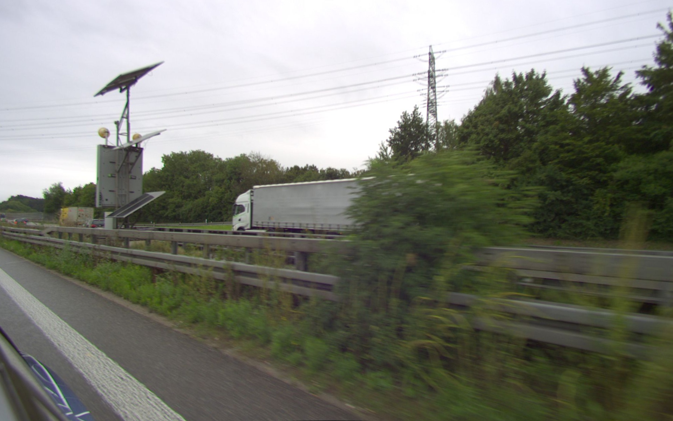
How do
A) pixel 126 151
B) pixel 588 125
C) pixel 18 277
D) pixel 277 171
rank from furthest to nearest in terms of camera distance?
pixel 277 171, pixel 588 125, pixel 126 151, pixel 18 277

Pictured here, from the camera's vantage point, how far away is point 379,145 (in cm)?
3610

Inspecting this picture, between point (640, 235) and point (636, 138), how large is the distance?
27045 millimetres

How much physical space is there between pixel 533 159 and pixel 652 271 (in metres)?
24.3

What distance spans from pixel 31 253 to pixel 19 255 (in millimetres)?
1721

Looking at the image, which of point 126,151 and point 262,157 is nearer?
point 126,151

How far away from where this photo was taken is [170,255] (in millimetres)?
7602

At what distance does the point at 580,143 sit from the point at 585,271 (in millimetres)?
23510

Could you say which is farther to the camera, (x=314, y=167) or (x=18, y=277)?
(x=314, y=167)

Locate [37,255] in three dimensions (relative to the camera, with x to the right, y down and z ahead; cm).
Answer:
(-1045, 161, 1244)

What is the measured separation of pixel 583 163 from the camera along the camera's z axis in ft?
69.9

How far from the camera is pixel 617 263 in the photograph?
105 inches

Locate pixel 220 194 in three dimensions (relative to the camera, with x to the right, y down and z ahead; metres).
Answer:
(-23.10, -3.08, 72.83)

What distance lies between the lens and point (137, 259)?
794cm

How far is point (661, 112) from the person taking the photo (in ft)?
67.5

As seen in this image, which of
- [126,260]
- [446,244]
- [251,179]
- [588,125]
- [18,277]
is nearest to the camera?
[446,244]

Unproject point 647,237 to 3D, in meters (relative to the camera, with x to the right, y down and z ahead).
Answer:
(1.99, 0.17, 2.20)

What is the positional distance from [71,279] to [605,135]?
26.9 meters

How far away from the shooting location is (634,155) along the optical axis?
66.3ft

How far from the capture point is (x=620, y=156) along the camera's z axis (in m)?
21.0

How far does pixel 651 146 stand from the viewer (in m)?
21.8

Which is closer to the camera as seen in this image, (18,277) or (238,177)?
(18,277)

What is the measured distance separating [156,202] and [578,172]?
78.8 ft
